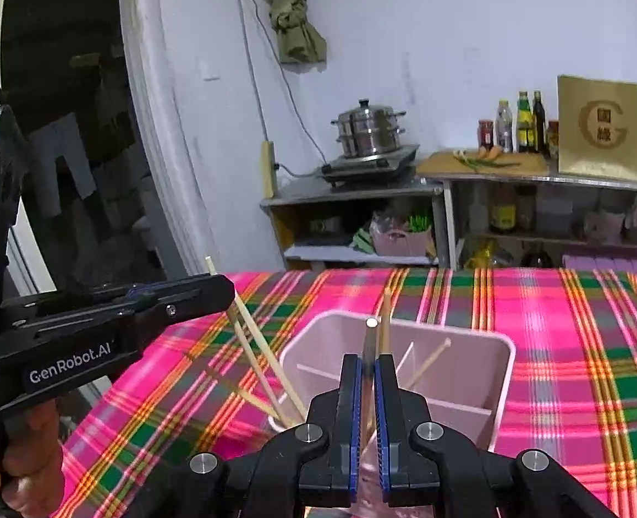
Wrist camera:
Of the two, the point at (317, 343) and the point at (325, 36), the farther is the point at (325, 36).
The point at (113, 199) lies at roughly 256.9 cm from the camera.
In the depth comparison of the point at (505, 59) and the point at (432, 315), the closer one is the point at (432, 315).
Of the point at (331, 286) and the point at (571, 361), the camera is farther from the point at (331, 286).
